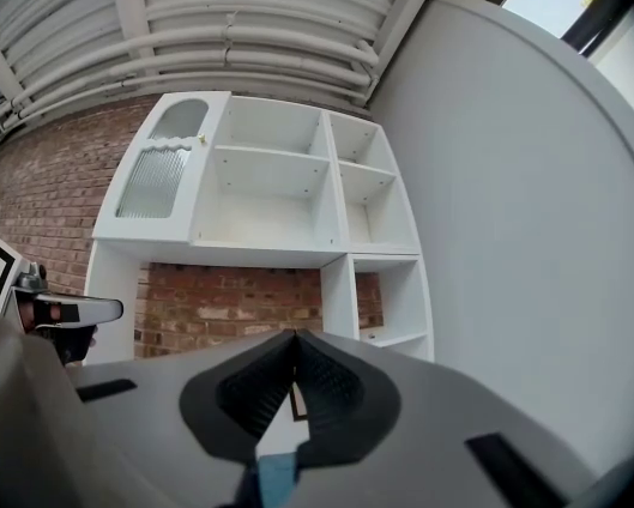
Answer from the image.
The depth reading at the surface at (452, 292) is 68.5 cm.
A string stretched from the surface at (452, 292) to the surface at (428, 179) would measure 55.4 cm.
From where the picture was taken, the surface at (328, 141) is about 59.8 cm away.
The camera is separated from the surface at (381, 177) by 66.6 cm.
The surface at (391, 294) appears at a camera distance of 68.9 cm.
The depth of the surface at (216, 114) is 45.9 cm.
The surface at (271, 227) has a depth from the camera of 69.0 cm.
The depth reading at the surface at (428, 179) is 81.6 cm.
